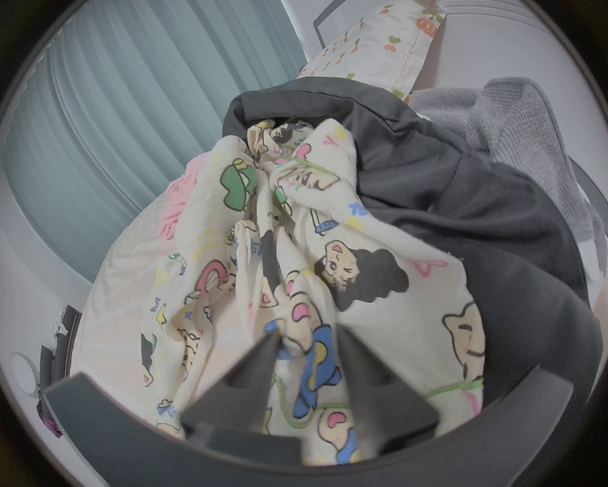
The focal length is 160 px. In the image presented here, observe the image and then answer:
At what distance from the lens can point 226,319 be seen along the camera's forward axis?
0.412 ft

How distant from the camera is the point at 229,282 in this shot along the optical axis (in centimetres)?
12.6

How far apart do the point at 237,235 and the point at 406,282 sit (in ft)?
0.369

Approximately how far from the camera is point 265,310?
9.9 centimetres

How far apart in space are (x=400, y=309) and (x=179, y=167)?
144.4cm

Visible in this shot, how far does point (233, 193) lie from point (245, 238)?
38 millimetres

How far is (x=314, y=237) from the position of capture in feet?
0.356

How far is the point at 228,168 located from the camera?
116mm

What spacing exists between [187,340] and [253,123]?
229mm

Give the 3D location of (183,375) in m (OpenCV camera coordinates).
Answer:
(-0.106, 0.117, 0.100)

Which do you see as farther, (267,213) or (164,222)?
(164,222)

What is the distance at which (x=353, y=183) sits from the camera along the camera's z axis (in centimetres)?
10.4

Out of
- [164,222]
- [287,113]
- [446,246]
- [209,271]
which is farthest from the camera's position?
[164,222]

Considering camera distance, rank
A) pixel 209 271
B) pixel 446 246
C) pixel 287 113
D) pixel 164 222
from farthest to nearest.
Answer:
pixel 164 222
pixel 287 113
pixel 209 271
pixel 446 246

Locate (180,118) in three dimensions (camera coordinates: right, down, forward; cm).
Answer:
(-81.7, -82.8, 75.4)

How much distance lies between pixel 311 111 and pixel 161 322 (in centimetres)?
20.7

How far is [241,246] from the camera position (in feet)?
0.355

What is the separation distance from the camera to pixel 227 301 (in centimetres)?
13.7

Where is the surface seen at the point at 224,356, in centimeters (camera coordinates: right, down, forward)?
(-6.2, 8.8, 10.5)

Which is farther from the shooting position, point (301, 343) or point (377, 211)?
point (377, 211)

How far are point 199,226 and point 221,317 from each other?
81 mm

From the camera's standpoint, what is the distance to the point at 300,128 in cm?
14.2
